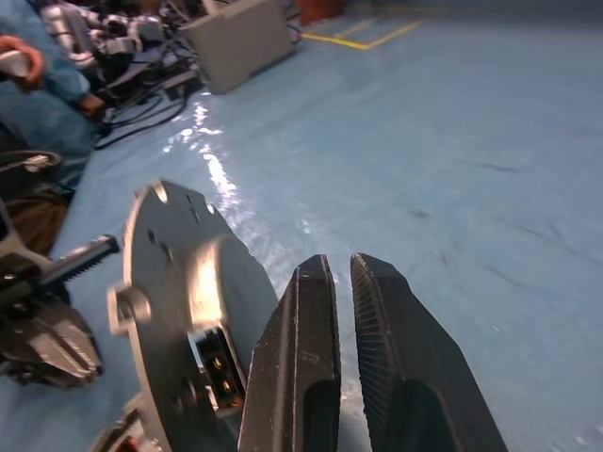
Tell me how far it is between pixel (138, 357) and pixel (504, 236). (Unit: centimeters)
18.7
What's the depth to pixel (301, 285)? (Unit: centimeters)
8.1
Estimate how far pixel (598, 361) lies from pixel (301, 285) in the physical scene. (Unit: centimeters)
13.2
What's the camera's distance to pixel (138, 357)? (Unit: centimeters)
7.7
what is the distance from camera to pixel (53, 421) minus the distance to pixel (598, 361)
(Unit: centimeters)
6.8
